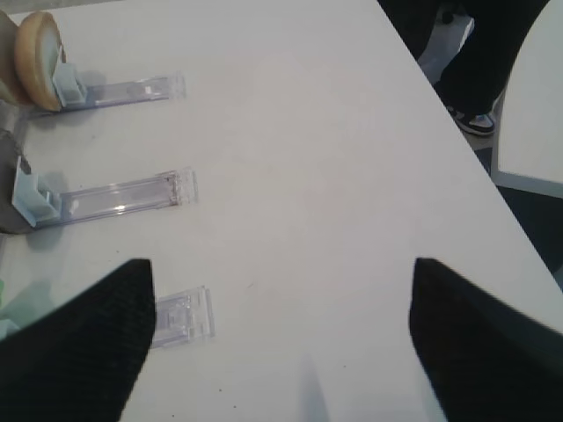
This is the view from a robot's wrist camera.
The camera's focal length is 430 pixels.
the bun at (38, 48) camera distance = 14 inches.
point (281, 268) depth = 13 inches.
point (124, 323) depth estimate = 4 inches.
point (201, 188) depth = 14 inches.
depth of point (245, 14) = 21 inches.
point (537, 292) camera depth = 12 inches.
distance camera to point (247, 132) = 16 inches.
